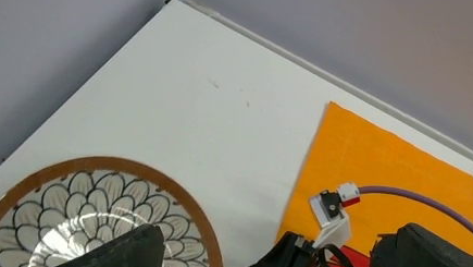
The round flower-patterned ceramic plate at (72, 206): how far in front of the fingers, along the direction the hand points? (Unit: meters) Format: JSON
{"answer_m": 0.163}
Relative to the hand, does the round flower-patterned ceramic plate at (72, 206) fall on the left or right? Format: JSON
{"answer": "left"}
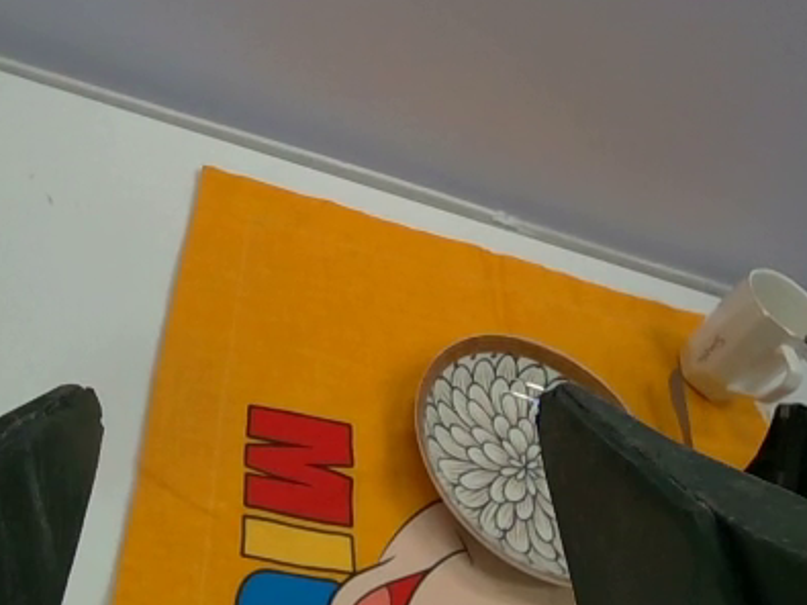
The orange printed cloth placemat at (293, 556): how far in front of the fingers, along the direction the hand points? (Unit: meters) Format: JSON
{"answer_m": 0.104}
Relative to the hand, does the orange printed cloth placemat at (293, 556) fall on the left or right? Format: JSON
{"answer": "left"}
